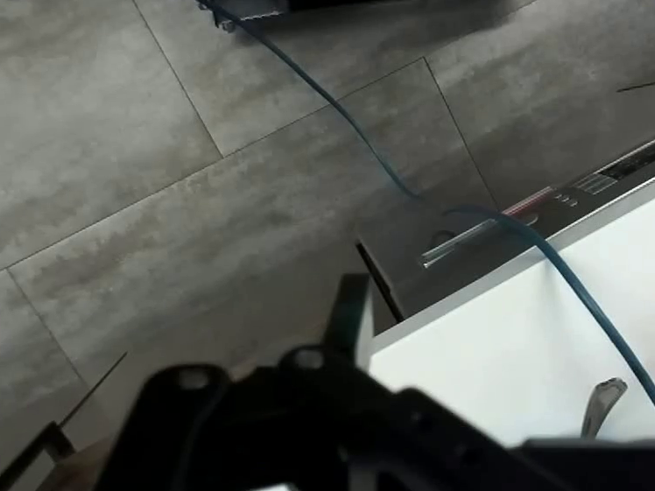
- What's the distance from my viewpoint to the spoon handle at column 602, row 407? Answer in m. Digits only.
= 0.416
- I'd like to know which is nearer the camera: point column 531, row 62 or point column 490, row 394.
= point column 490, row 394
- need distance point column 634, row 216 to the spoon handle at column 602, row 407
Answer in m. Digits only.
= 0.166
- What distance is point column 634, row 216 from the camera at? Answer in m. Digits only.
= 0.492
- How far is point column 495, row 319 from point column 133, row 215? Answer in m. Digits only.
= 0.983
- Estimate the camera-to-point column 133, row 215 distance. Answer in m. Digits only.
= 1.333
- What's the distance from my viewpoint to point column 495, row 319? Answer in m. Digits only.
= 0.500
